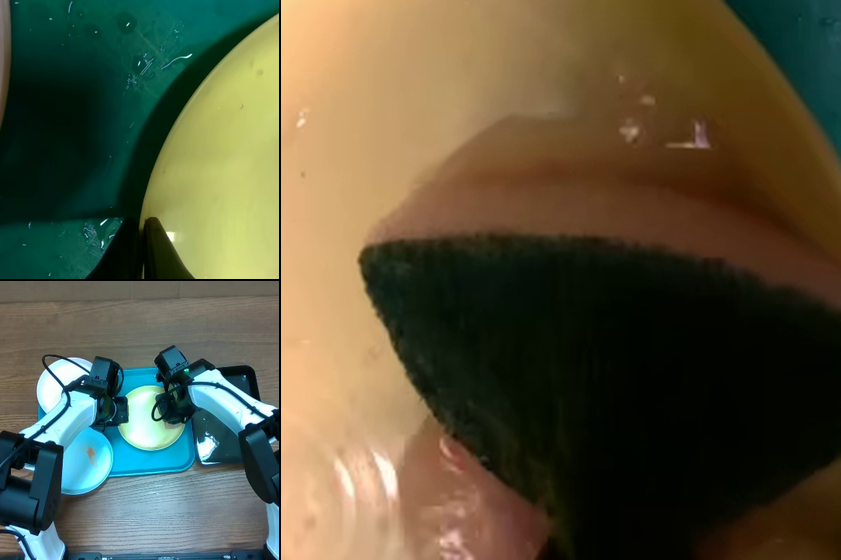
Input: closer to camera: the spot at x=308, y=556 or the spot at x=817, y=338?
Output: the spot at x=817, y=338
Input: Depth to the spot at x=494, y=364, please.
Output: 80 mm
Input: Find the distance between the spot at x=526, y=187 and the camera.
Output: 87 mm
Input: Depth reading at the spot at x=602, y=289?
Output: 75 mm
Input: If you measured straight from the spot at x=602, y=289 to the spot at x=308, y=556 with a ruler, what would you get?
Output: 65 mm
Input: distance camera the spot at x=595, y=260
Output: 76 mm
